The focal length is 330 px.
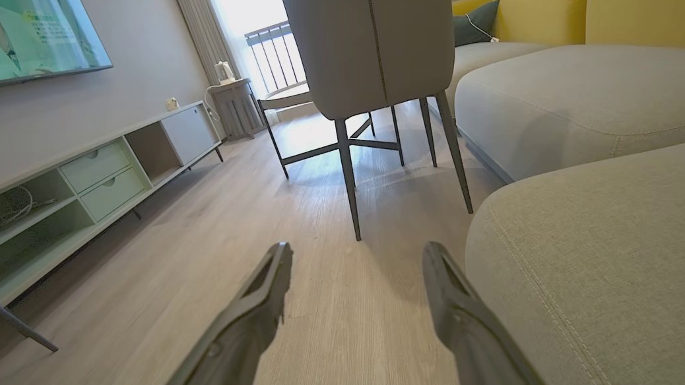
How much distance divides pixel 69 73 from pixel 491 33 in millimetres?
2725

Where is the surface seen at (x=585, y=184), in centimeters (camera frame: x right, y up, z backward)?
(30.6, 1.0, -39.7)

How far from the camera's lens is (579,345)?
0.26m

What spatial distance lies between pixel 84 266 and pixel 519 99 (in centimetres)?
202.9

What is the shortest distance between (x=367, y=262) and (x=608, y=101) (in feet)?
2.29

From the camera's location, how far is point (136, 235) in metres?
1.82

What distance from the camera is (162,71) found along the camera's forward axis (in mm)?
2844

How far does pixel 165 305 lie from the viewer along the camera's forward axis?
111.4 centimetres

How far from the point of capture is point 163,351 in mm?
913

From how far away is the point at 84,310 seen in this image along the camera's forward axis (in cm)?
125.8

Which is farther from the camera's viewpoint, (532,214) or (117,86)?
(117,86)

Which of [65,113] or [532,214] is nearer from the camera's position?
[532,214]

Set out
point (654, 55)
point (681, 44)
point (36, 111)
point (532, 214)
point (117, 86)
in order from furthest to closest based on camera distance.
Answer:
point (117, 86) → point (36, 111) → point (681, 44) → point (654, 55) → point (532, 214)

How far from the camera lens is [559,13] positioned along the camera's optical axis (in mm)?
1486

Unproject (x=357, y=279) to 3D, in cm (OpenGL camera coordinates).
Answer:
(4.4, -24.8, -93.0)

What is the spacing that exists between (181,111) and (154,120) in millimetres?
300

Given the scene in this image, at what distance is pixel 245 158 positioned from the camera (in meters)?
2.64

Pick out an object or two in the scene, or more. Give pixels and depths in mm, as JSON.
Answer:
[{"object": "television", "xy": [4, 21], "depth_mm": 1640}]
